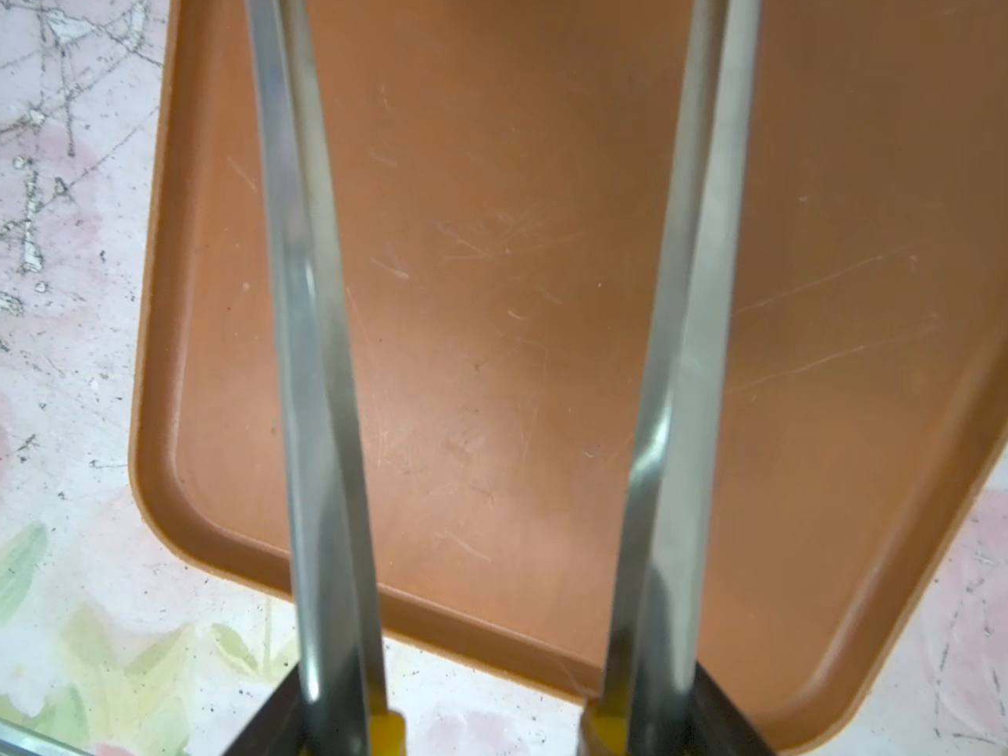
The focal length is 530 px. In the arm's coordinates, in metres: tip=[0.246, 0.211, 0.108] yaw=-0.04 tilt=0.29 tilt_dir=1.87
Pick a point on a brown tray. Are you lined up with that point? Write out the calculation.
Brown tray: at (981, 61)
Spot straight below the gripper: (517, 482)
Gap right in the image ≈ 0.124 m
Gap up in the image ≈ 0.122 m
Image right, in the arm's axes = (cos(yaw), sin(yaw)) = (cos(-0.04), sin(-0.04)) = (0.999, -0.040)
Image up, in the arm's axes = (-sin(yaw), cos(yaw)) = (0.040, 0.999)
Move = gap right × image right + gap up × image up = 0.124 × (0.999, -0.040) + 0.122 × (0.040, 0.999) = (0.129, 0.117) m
New position = tip + move = (0.246, 0.211) + (0.129, 0.117) = (0.375, 0.328) m
Length of the move = √(0.129² + 0.117²) = 0.174 m
Lined up (within 0.02 m)? 0.174 ≥ 0.02, so no
